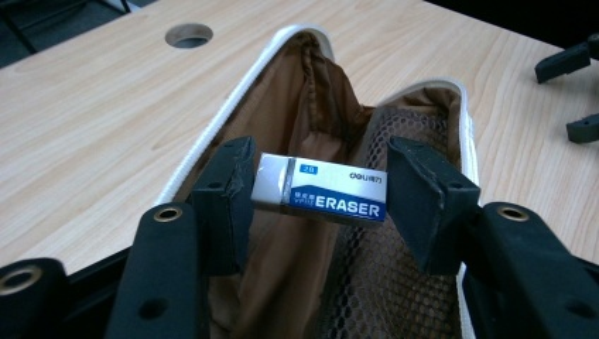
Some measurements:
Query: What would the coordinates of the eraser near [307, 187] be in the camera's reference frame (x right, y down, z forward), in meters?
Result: (0.003, 0.006, 0.103)
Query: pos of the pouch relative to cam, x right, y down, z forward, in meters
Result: (0.013, 0.048, 0.129)
